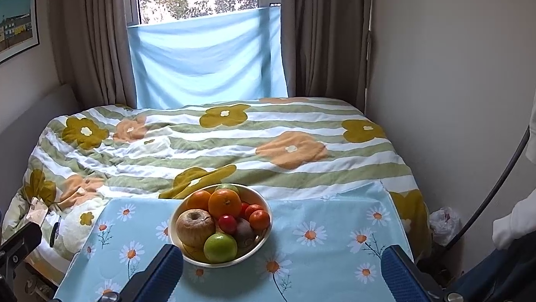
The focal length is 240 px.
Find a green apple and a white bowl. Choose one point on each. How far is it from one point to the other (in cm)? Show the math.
Green apple: pixel (220, 247), depth ≈ 35.5 cm
White bowl: pixel (192, 255), depth ≈ 39.2 cm
Gap in the image plane ≈ 7.0 cm
Depth gap = 39.2 − 35.5 = 3.7 cm
Distance = √(gap in the image plane² + depth gap²) = √(7.0² + 3.7²) = 7.9 cm
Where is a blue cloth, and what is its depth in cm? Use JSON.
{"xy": [226, 57], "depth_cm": 143.6}
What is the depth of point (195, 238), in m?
0.37
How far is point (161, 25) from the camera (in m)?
1.21
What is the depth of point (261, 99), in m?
1.38
